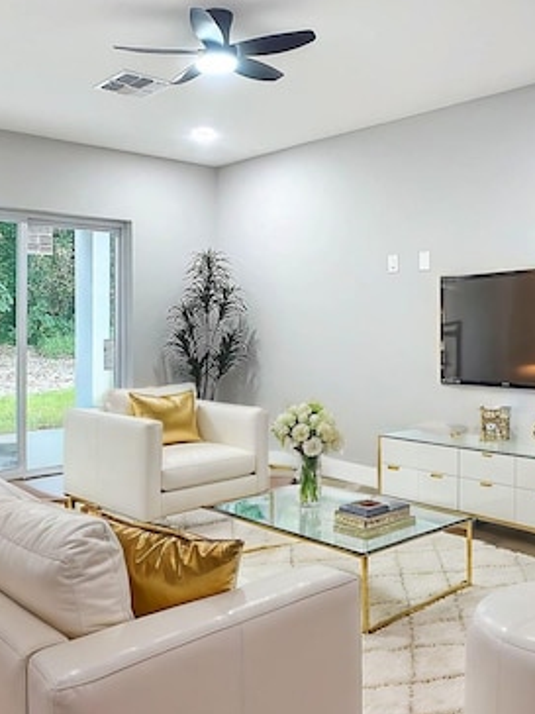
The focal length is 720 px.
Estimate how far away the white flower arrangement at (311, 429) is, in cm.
344.9
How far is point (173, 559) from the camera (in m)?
1.64
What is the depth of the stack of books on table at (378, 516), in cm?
309.4
